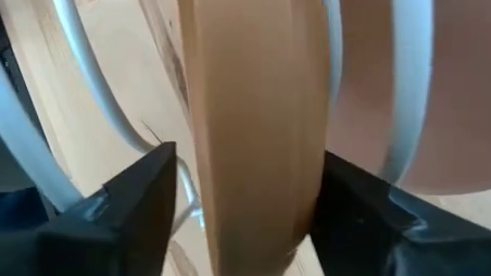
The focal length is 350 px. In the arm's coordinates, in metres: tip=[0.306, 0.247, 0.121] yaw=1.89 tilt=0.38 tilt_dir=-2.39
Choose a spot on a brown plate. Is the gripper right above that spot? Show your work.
Brown plate: at (241, 64)
Where the gripper would land: (243, 155)
Error right in the picture ≈ 0.003 m
Error up in the picture ≈ 0.025 m
Picture right, in the arm's axes = (cos(yaw), sin(yaw)) = (cos(1.89), sin(1.89)) = (-0.314, 0.949)
Picture up, in the arm's axes = (-sin(yaw), cos(yaw)) = (-0.949, -0.314)
Move = error right × picture right + error up × picture up = 0.003 × (-0.314, 0.949) + 0.025 × (-0.949, -0.314) = (-0.025, -0.005) m
Goal = tip + move = (0.306, 0.247) + (-0.025, -0.005) = (0.281, 0.242) m
Length of the move = √((-0.025)² + (-0.005)²) = 0.025 m
Lined up (within 0.02 m)? 0.025 ≥ 0.02, so no
